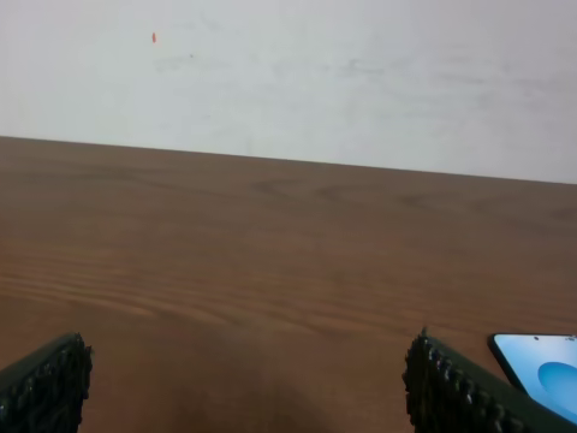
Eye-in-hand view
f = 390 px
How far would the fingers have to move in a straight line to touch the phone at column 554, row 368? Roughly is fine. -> 0.31 meters
